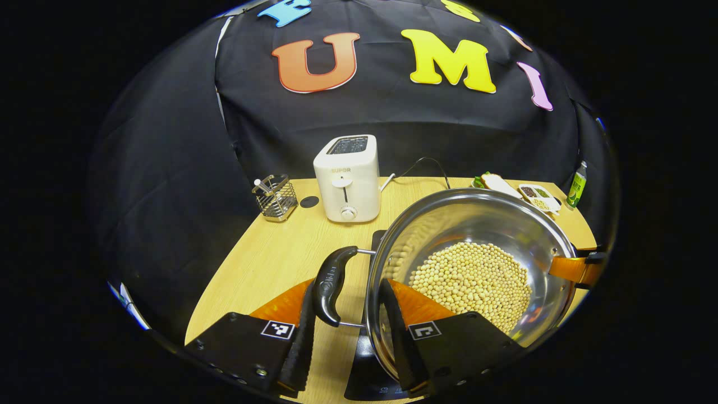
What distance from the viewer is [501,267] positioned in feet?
0.504

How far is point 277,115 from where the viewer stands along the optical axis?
1.610 ft

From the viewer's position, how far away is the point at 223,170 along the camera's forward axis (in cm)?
50.3

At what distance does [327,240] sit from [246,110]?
1.919 ft

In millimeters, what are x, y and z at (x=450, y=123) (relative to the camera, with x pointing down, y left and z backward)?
(-308, -309, -478)

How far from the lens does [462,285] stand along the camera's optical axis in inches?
5.98

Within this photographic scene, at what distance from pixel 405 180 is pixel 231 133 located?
2.149 ft

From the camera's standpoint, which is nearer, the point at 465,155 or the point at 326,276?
the point at 326,276

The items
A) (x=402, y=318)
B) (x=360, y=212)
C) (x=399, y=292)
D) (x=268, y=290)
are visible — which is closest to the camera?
(x=402, y=318)

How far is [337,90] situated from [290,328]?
2.024 ft

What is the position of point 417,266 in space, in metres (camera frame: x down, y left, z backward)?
(0.079, -0.069, -0.184)

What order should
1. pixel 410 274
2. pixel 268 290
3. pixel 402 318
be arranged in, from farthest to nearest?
pixel 268 290, pixel 410 274, pixel 402 318

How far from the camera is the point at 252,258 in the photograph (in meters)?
0.297

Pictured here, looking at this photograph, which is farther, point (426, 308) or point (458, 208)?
point (458, 208)

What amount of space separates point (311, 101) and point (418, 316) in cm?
62.1

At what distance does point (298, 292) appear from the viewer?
113 millimetres

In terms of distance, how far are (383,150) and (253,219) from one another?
1.966 ft

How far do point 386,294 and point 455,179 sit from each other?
514 millimetres

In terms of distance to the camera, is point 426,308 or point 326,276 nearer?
point 426,308

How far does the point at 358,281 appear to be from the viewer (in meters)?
0.252

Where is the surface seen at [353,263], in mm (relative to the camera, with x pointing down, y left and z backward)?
(111, 6, -285)

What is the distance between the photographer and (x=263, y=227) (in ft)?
1.231

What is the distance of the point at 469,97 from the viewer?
16.33 inches
